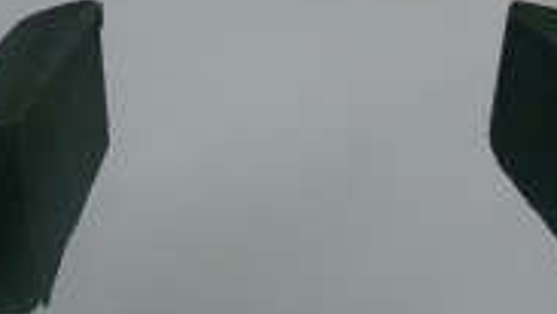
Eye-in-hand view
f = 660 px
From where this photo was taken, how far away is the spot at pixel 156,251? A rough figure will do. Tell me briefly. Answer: From the viewpoint of this photo, the spot at pixel 156,251 is 23cm away.
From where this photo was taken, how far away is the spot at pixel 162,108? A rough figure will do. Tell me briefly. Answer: From the viewpoint of this photo, the spot at pixel 162,108 is 27cm away.
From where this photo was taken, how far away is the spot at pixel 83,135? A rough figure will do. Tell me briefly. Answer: From the viewpoint of this photo, the spot at pixel 83,135 is 9cm away.
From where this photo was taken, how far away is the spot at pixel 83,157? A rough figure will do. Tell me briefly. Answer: From the viewpoint of this photo, the spot at pixel 83,157 is 9cm away.
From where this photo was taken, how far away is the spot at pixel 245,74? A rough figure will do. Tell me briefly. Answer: From the viewpoint of this photo, the spot at pixel 245,74 is 29cm away.
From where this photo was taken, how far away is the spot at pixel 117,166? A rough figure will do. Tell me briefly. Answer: From the viewpoint of this photo, the spot at pixel 117,166 is 25cm away.
